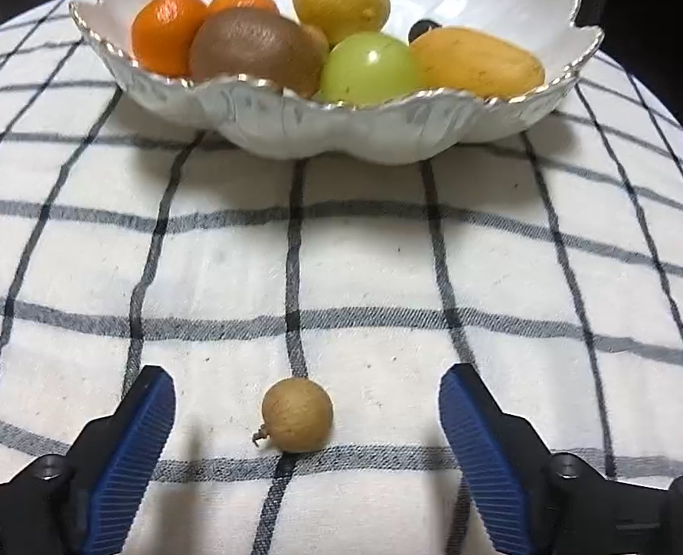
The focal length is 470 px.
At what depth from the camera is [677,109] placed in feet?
1.722

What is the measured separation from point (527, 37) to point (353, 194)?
157 millimetres

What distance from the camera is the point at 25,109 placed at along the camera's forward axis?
0.759ft

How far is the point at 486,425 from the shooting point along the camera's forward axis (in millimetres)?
90

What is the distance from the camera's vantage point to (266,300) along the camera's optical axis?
178 millimetres

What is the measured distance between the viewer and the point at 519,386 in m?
0.165

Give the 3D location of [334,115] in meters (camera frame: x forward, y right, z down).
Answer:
(0.152, -0.002, -0.054)

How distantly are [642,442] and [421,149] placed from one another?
0.146 meters

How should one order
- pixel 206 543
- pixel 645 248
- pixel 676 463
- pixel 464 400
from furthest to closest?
pixel 645 248
pixel 676 463
pixel 206 543
pixel 464 400

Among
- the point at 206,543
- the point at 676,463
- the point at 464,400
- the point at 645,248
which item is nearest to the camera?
the point at 464,400

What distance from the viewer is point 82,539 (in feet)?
0.198

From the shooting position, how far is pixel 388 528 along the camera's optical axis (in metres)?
0.135

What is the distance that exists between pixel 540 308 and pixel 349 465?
0.100m

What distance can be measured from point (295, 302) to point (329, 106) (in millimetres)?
74

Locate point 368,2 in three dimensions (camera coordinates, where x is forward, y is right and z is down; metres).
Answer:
(0.228, 0.017, -0.150)

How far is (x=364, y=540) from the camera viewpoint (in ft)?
0.433

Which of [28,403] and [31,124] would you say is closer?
[28,403]

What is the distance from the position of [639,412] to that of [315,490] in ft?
0.429

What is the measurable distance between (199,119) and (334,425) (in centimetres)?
12.7

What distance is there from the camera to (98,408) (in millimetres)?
146

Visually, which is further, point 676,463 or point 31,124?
point 31,124

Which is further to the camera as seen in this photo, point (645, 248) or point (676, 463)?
point (645, 248)

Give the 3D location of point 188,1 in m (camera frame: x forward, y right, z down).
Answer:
(0.200, -0.075, -0.139)
